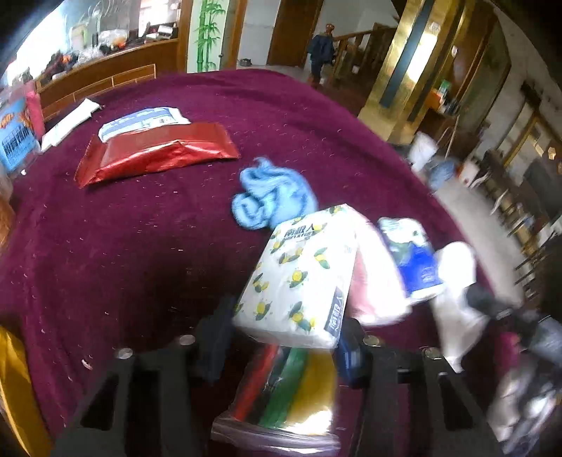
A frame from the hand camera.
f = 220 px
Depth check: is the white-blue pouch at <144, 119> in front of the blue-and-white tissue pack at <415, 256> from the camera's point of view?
no
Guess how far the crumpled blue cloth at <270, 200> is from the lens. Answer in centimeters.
roughly 14.5 cm
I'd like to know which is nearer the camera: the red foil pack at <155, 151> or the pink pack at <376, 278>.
the pink pack
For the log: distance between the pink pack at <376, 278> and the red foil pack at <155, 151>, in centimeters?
roughly 20.4 cm
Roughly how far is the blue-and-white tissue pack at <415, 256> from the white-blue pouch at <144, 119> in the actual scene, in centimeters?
roughly 31.6 cm
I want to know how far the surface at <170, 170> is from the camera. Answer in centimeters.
roughly 17.9 cm
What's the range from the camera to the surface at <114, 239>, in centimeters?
roughly 13.3 cm
